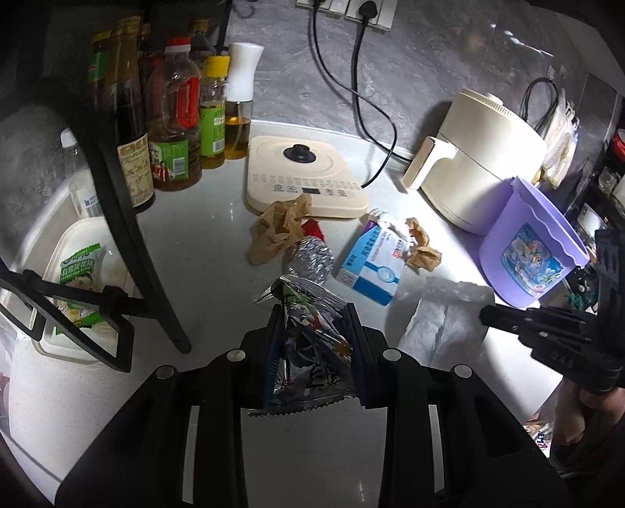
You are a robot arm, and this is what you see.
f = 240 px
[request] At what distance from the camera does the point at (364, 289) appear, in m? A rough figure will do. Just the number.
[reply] 0.25
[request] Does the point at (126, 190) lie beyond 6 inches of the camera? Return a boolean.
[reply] False
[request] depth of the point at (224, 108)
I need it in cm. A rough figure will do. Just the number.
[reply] 31
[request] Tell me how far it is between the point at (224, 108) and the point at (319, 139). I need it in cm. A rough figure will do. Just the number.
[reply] 21
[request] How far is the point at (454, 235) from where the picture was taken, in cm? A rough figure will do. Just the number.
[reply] 39
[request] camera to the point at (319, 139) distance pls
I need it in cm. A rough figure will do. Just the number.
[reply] 46
